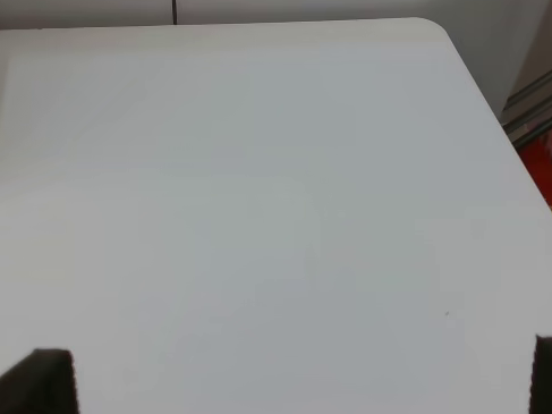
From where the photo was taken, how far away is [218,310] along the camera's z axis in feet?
1.427

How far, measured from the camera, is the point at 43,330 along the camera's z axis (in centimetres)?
42.0

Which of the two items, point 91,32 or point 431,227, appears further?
point 91,32

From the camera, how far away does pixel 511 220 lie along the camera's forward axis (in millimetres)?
501

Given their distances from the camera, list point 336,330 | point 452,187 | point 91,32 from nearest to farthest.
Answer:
point 336,330, point 452,187, point 91,32

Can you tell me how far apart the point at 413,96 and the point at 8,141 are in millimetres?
336

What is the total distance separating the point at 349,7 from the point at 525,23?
0.679 ft

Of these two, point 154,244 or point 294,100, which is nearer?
point 154,244

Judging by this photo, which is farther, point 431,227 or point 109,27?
point 109,27

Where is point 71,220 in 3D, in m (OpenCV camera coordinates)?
(-0.143, 0.009, 0.480)

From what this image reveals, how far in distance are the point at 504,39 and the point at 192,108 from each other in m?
0.392

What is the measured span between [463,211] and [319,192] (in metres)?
0.107

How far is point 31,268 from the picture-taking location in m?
0.451

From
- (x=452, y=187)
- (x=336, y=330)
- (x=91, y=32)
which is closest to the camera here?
(x=336, y=330)

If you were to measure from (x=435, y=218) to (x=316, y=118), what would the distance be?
13.7 centimetres

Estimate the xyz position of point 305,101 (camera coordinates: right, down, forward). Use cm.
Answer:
(2.5, -9.0, 58.5)

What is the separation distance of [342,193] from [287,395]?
0.560 ft

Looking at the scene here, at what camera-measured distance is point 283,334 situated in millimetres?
426

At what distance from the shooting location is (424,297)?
1.475 ft

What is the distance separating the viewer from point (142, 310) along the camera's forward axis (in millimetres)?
432

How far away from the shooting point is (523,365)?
1.373 ft

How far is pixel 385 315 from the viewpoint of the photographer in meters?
0.438

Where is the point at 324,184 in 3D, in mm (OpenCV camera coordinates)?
(37, -17, 517)
